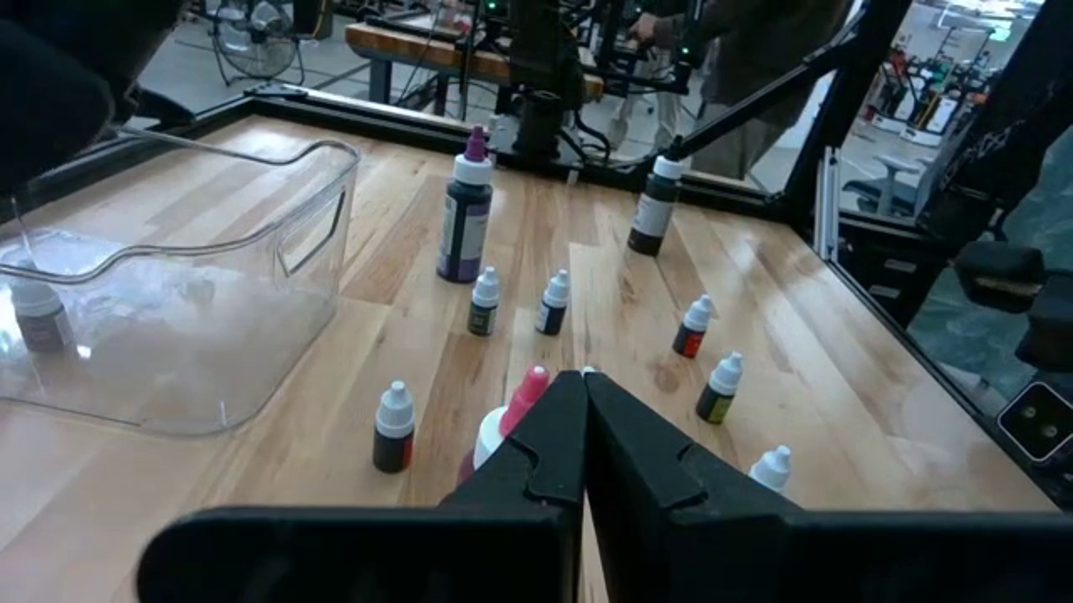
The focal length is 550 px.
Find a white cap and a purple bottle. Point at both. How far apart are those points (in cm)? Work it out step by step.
White cap: at (396, 401), depth ≈ 24.7 cm
Purple bottle: at (466, 206), depth ≈ 39.8 cm
Offset across the image ≈ 11.7 cm
Depth offset = 39.8 - 24.7 = 15.1 cm
Total distance = √(offset across the image² + depth offset²) = √(11.7² + 15.1²) = 19.1 cm
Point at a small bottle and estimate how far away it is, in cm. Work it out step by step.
Location: (716, 396)
Opposite edges: (706, 419), (738, 354)
Apparent span = √((738 - 706)² + (419 - 354)²) = 72 px
Actual span ≈ 4.6 cm
Depth = focal length · actual span / apparent span = 550 · 4.6 / 72 = 35.1 cm
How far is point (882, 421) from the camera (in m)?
0.38
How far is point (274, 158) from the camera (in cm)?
57.8
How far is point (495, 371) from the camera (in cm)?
34.5
